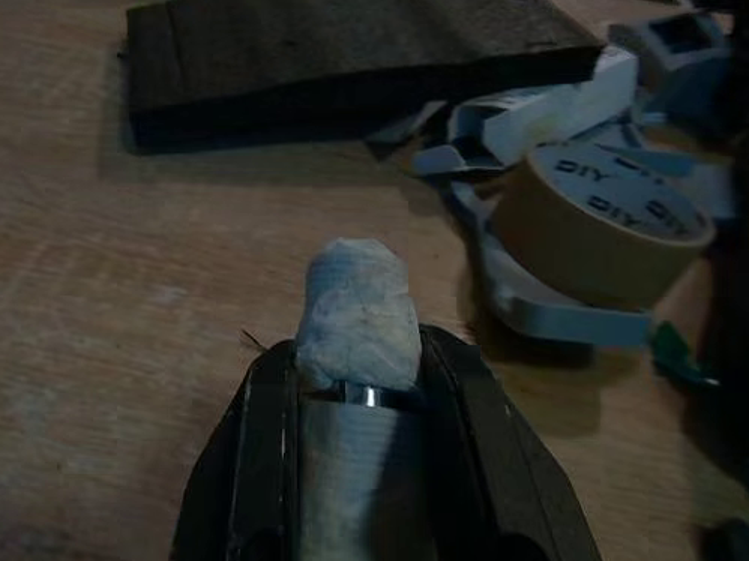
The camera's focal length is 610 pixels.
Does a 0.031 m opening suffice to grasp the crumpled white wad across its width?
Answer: Yes
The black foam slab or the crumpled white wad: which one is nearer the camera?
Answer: That's the crumpled white wad.
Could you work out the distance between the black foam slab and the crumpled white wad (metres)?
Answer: It's about 0.224 m.
